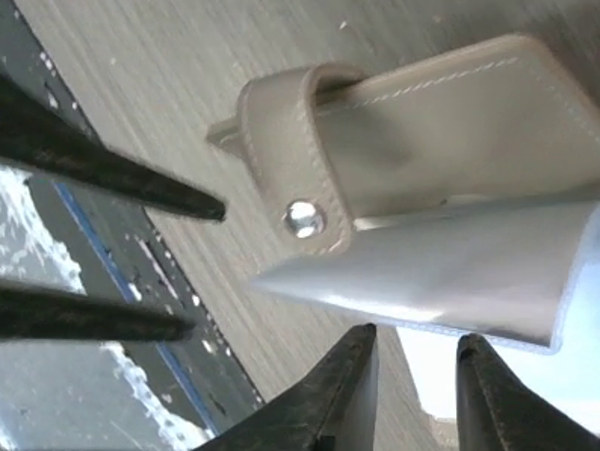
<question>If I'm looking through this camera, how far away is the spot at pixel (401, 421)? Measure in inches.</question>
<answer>10.6 in</answer>
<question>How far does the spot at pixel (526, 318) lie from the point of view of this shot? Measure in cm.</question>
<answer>13.0 cm</answer>
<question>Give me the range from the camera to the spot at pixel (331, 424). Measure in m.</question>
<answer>0.089 m</answer>
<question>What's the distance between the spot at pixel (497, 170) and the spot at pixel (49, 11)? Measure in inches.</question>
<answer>10.5 in</answer>
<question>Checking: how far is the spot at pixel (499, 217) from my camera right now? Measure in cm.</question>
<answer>15.1 cm</answer>
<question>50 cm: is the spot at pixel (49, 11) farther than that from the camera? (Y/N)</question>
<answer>N</answer>
